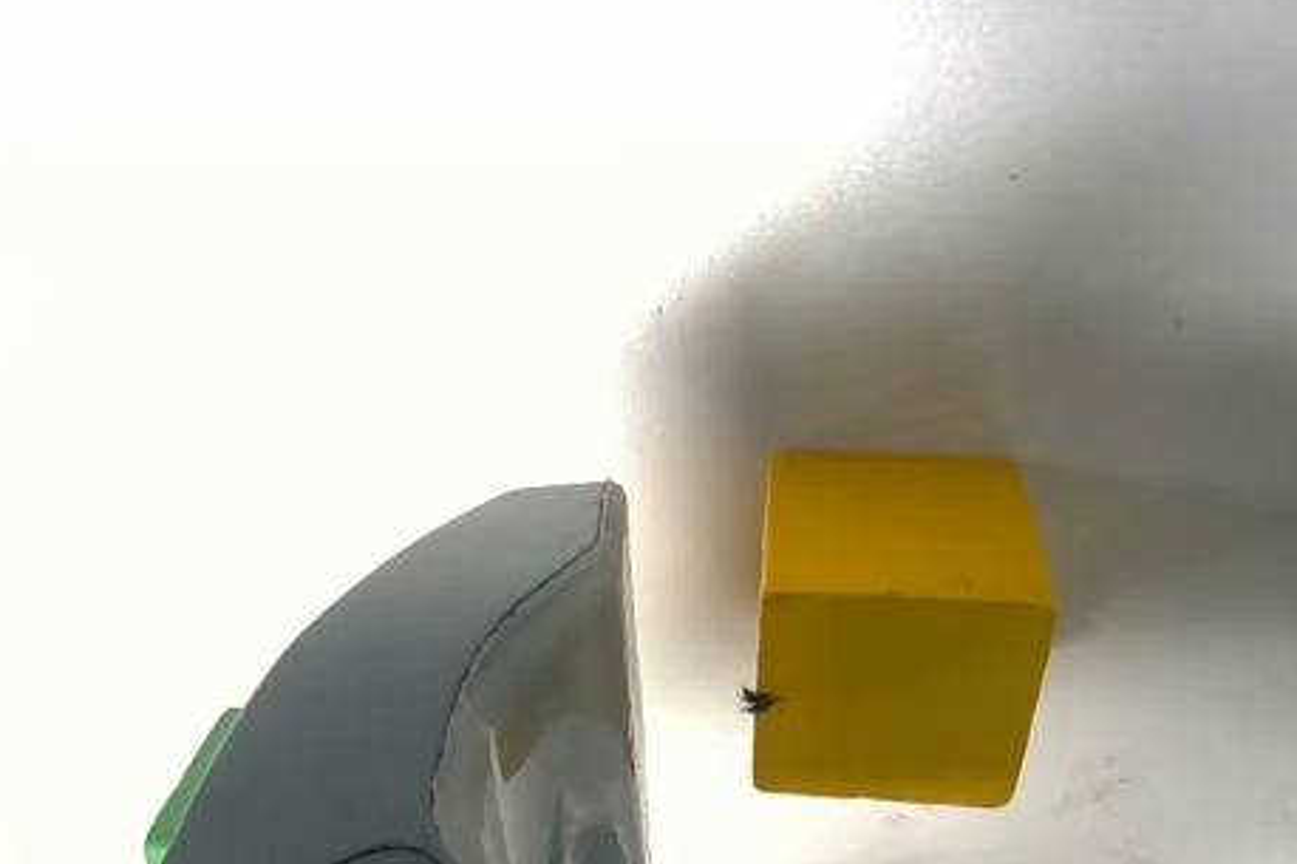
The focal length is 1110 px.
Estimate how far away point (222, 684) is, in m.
0.237
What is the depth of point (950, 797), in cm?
17.0
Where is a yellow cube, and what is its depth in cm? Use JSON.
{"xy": [907, 593], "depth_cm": 15.0}
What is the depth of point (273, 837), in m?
0.077
